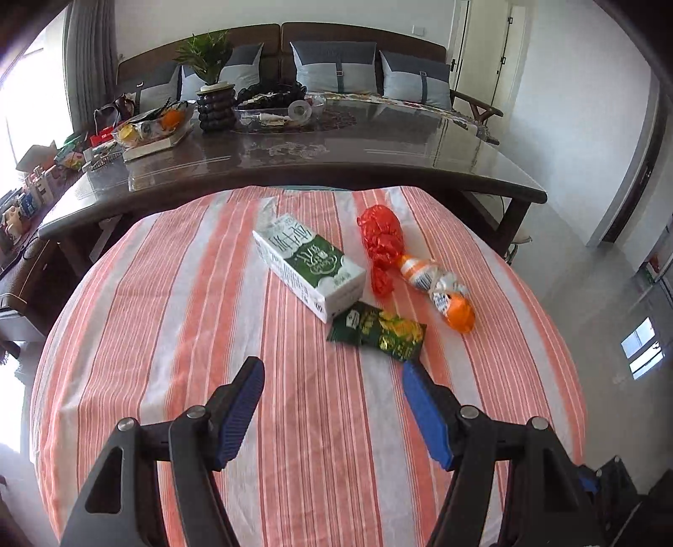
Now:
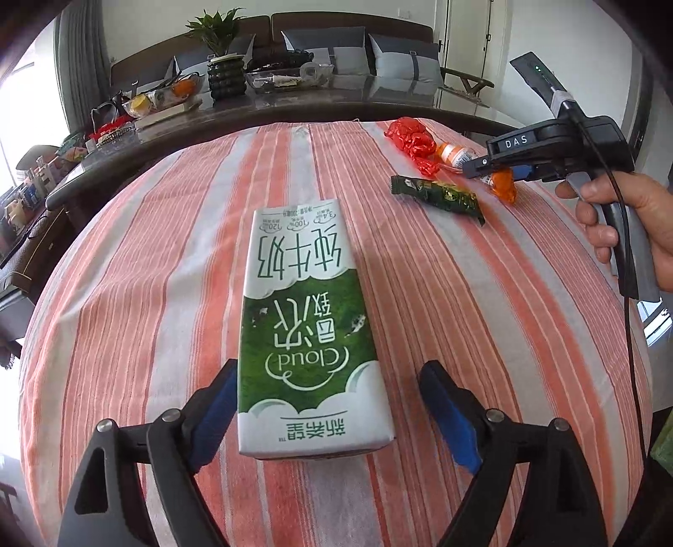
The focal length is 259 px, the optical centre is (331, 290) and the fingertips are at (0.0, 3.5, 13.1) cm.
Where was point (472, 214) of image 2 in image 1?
[407, 364]
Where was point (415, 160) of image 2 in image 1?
[374, 272]
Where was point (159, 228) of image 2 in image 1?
[129, 336]
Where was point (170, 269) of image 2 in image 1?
[140, 393]
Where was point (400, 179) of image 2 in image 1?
[340, 318]
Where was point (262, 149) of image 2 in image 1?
[224, 239]
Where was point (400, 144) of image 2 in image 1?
[365, 244]
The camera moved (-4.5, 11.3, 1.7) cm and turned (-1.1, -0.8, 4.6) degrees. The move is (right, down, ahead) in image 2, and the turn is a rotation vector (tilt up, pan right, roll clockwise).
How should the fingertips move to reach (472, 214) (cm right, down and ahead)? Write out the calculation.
Match in image 1: (407, 364)
Lens distortion: too large to triangulate
Depth: about 18.2 cm
Right of the camera: about 11.5 cm
Down from the camera: about -6.2 cm
From the fingertips = (right, down, depth) - fingertips = (11.5, -6.2, 18.2) - (0.0, 3.5, 13.1) = (11.5, -9.7, 5.1) cm
Would closing now pinch that exact spot? no
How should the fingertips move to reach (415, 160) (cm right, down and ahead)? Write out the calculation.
Match in image 1: (374, 272)
Lens distortion: too large to triangulate
Depth: about 24.4 cm
Right of the camera: about 9.1 cm
Down from the camera: about -14.1 cm
From the fingertips = (right, down, depth) - fingertips = (9.1, -14.1, 24.4) - (0.0, 3.5, 13.1) = (9.1, -17.6, 11.3) cm
Would closing now pinch that exact spot? no
